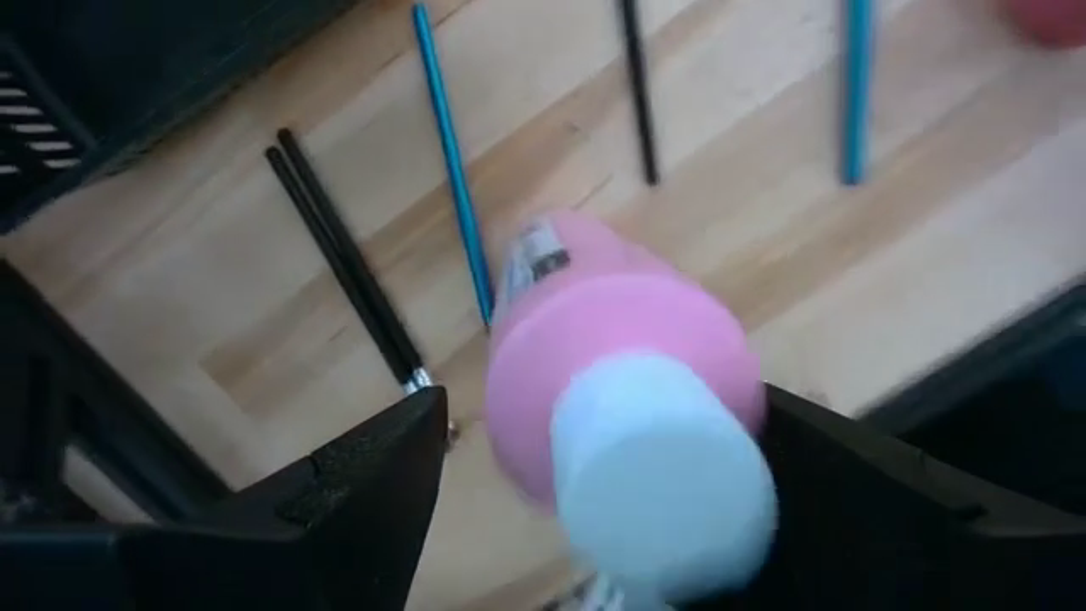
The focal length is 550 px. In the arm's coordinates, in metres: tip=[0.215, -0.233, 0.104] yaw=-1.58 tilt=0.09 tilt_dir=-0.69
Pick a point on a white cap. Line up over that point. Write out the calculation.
White cap: pixel (666, 493)
Spot straight below the gripper: (598, 406)
Gap right in the image ≈ 0.002 m
Gap up in the image ≈ 0.008 m (measured parallel to the ground, though from here the point appears below the landing spot)
Image right, in the arm's axes = (cos(yaw), sin(yaw)) = (cos(-1.58), sin(-1.58)) = (-0.009, -1.000)
Image up, in the arm's axes = (-sin(yaw), cos(yaw)) = (1.000, -0.009)
Move = gap right × image right + gap up × image up = 0.002 × (-0.009, -1.000) + 0.008 × (1.000, -0.009) = (0.008, -0.002) m
Target = tip + move = (0.215, -0.233) + (0.008, -0.002) = (0.223, -0.235) m
Length of the move = √(0.008² + (-0.002)²) = 0.008 m
Lined up to begin with (within 0.02 m)? 0.008 < 0.02, so yes
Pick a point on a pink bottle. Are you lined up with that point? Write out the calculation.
Pink bottle: pixel (628, 401)
Spot straight below the gripper: (598, 406)
Gap right in the image ≈ -0.001 m
Gap up in the image ≈ 0.018 m
Image right, in the arm's axes = (cos(yaw), sin(yaw)) = (cos(-1.58), sin(-1.58)) = (-0.009, -1.000)
Image up, in the arm's axes = (-sin(yaw), cos(yaw)) = (1.000, -0.009)
Move = gap right × image right + gap up × image up = -0.001 × (-0.009, -1.000) + 0.018 × (1.000, -0.009) = (0.018, 0.001) m
Target = tip + move = (0.215, -0.233) + (0.018, 0.001) = (0.233, -0.232) m
Length of the move = √(0.018² + 0.001²) = 0.018 m
Lined up (within 0.02 m)? 0.018 < 0.02, so yes
